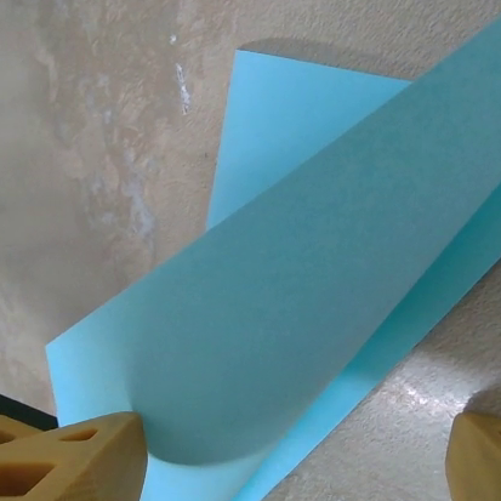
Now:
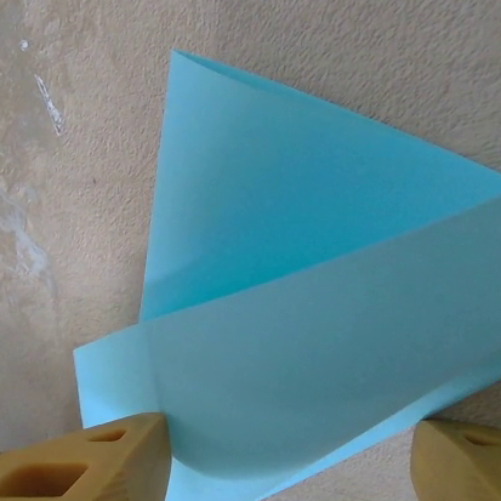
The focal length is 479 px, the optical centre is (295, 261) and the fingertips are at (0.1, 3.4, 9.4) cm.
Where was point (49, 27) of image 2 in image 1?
[195, 25]
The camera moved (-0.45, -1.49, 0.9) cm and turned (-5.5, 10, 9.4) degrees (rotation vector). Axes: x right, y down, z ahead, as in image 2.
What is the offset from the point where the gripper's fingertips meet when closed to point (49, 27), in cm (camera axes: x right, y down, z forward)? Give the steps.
Same point in image 1: (195, 25)
Lens distortion: small
Corrected for the turn = (195, 25) rotated by (5.5, -10, -9.4) degrees = (49, -23)
Parallax in y = -23 − 27 = -50 px
Pixels from centre = -23 − 261 = -284 px
Depth = (focal length × move down − pixels from centre × move ahead) / parallax = (479 × (-1.49) − (-284) × 0.9) / (-50) = (-713.71 − (-255.6)) / (-50) = -458.11 / (-50) = 9.2 cm
Right of the camera = (x − centre x) × depth / focal length = (49 − 295) × 9.2 / 479 = -4.7 cm
Down from the camera = (y − centre y) × depth / focal length = (27 − 261) × 9.2 / 479 = -4.5 cm
From the fingertips = (right, down, depth) − fingertips = (-4.7, -4.5, 9.2) − (0.1, 3.4, 9.4) = (-4.8, -7.9, -0.2) cm
Between the fingers? no
